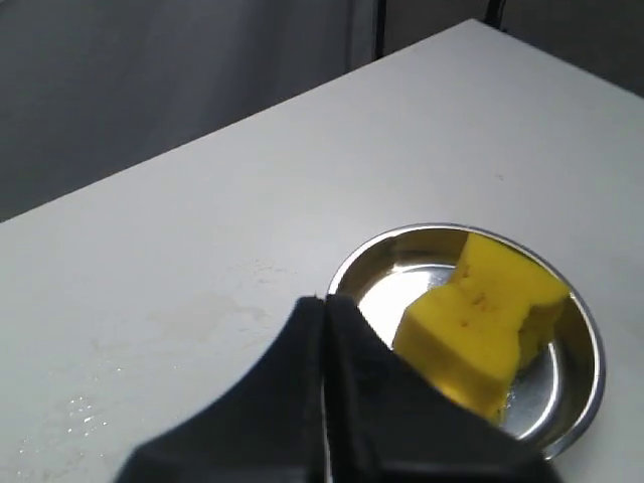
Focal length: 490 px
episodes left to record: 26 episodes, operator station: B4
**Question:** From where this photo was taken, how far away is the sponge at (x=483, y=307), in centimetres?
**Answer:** 40.5 cm

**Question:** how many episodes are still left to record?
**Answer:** There are 26 episodes left to record.

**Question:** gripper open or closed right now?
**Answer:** The gripper looks closed, with its dark fingers together.

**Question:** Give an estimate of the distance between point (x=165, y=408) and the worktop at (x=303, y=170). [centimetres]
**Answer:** 31.5 cm

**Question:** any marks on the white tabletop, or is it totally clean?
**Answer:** It has some faint smudges and specks on the left side.

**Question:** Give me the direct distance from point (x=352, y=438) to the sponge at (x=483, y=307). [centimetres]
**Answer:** 36.9 cm

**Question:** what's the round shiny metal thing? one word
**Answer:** Bowl

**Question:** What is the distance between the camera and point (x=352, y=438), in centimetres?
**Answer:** 6.2 cm

